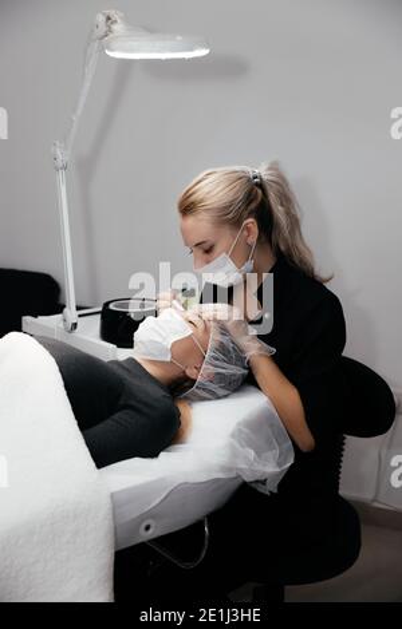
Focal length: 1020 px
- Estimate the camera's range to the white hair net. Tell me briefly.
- Somewhere near 219 cm.
